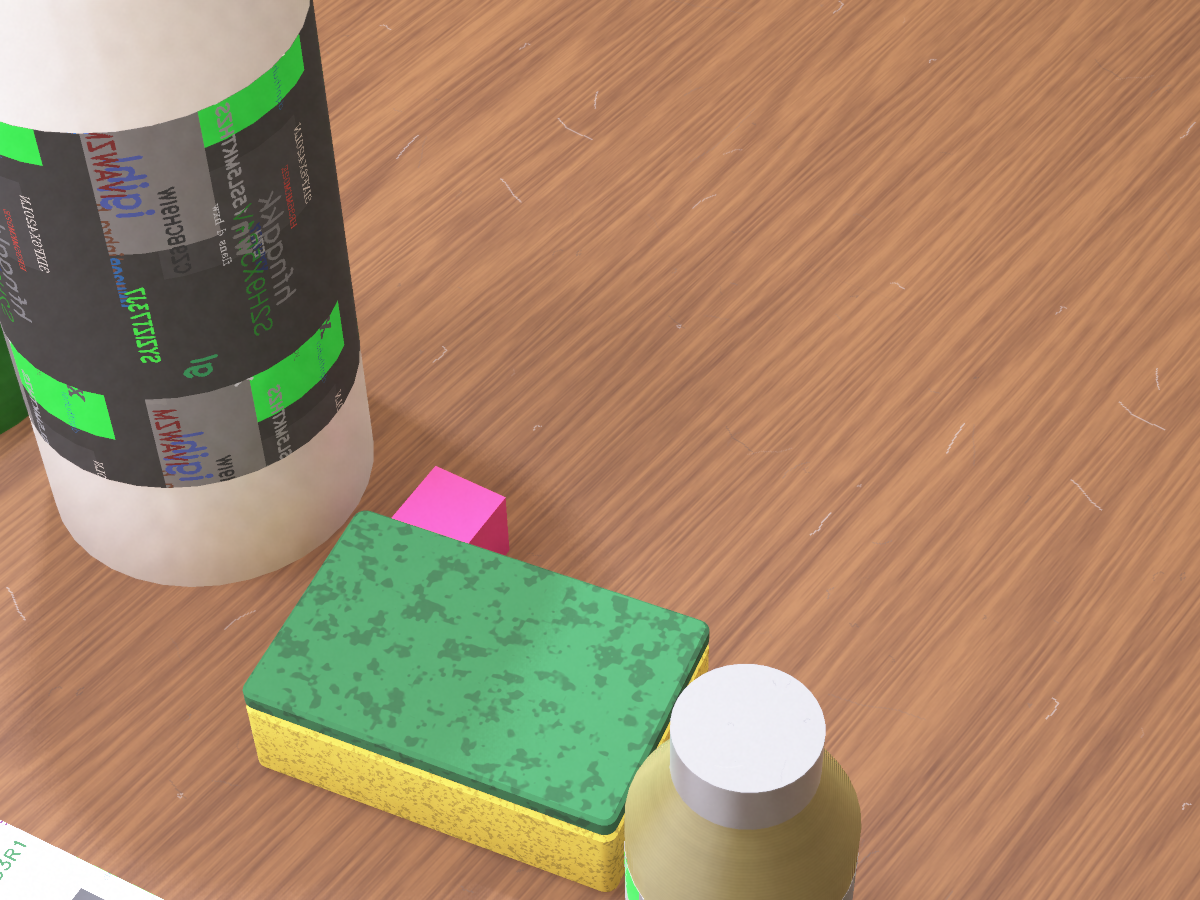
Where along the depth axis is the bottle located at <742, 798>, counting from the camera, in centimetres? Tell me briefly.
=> 42.7 cm or so.
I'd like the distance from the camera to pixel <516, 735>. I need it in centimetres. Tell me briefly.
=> About 52.1 cm from the camera.
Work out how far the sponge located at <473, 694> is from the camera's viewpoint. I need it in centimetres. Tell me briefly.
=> The depth is 52.9 cm.
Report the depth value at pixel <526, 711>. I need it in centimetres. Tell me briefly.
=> That's 52.6 cm.
